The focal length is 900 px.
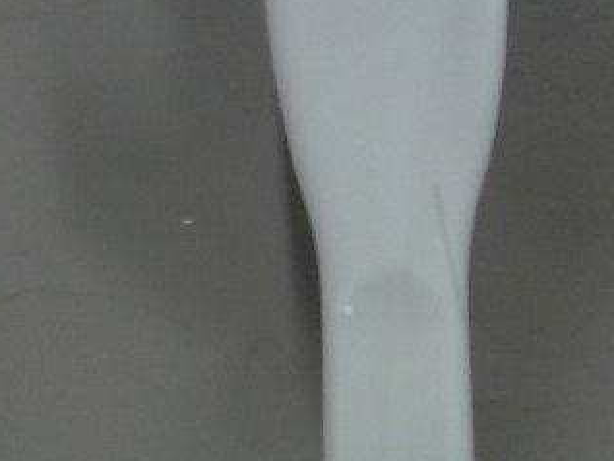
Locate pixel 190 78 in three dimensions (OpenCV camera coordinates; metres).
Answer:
(-0.030, -0.039, 0.228)

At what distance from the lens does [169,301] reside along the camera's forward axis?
239 millimetres

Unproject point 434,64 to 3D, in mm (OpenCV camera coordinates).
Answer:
(22, -28, 150)

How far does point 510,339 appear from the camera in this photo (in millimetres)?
235

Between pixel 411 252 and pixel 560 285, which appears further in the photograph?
pixel 560 285

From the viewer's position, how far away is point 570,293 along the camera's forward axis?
0.231 metres

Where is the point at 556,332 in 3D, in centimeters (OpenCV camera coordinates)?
(6.5, 2.6, 23.3)

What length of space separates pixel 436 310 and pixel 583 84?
0.096 meters

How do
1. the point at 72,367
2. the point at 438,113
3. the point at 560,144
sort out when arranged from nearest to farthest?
1. the point at 438,113
2. the point at 560,144
3. the point at 72,367

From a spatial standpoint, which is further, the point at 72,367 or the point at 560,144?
the point at 72,367

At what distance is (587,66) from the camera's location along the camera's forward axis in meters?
0.220

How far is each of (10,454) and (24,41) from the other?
0.370 ft

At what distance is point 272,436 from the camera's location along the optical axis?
24.5cm

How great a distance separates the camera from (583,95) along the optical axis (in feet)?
0.728

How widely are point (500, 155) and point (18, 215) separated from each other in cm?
12.7

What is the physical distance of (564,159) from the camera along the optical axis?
225mm

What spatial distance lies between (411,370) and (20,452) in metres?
0.142

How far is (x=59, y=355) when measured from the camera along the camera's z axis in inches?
9.63

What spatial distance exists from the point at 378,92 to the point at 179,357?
119 millimetres

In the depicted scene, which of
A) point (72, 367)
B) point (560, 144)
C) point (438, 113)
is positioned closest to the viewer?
point (438, 113)

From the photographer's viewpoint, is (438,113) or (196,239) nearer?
(438,113)

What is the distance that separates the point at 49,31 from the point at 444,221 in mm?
126

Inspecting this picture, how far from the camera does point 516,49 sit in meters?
0.221
